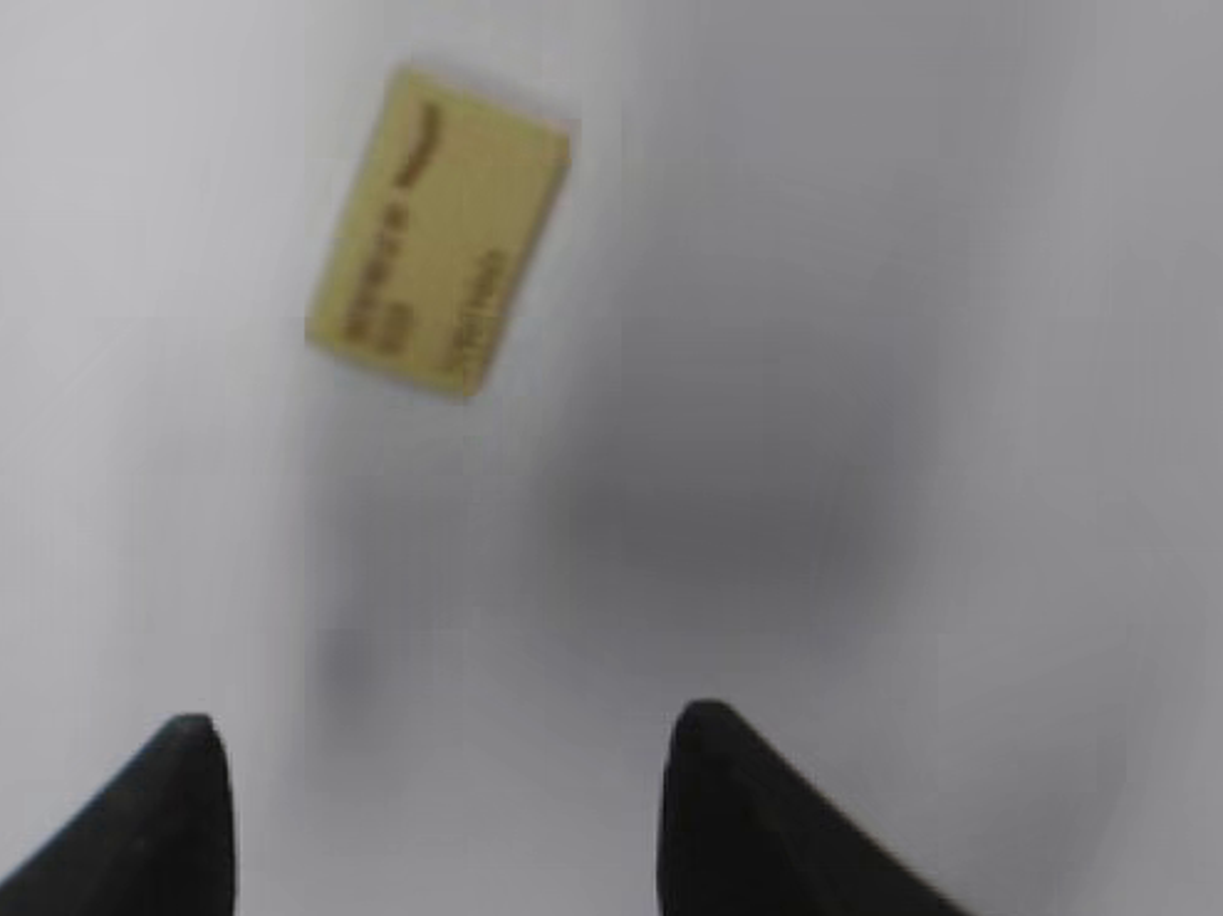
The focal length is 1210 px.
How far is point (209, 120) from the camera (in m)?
0.141
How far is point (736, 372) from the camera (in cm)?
15.6
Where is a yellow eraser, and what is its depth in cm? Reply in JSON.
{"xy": [459, 174], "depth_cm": 13.4}
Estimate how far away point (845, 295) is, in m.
0.153
